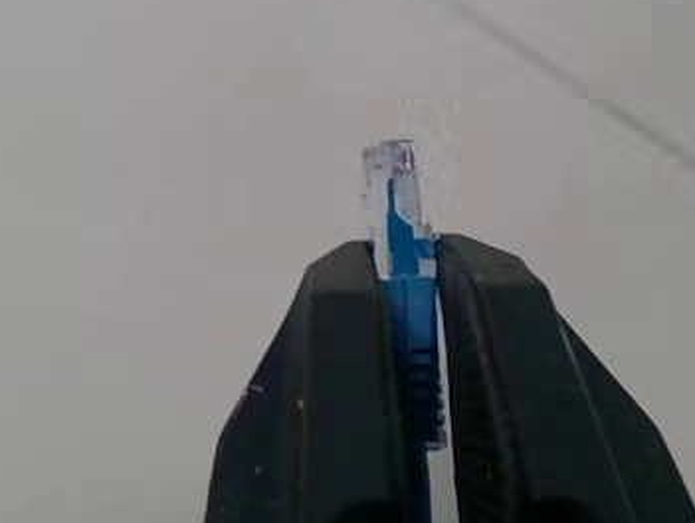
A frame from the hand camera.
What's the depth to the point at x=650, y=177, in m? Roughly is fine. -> ~0.21 meters
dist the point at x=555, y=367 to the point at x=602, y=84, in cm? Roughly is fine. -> ~18 centimeters
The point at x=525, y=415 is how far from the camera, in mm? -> ~66 millimeters
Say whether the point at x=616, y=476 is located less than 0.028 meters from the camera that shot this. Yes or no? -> No
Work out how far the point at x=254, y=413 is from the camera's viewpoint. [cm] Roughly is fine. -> ~7 centimeters
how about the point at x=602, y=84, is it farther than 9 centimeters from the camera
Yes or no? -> Yes
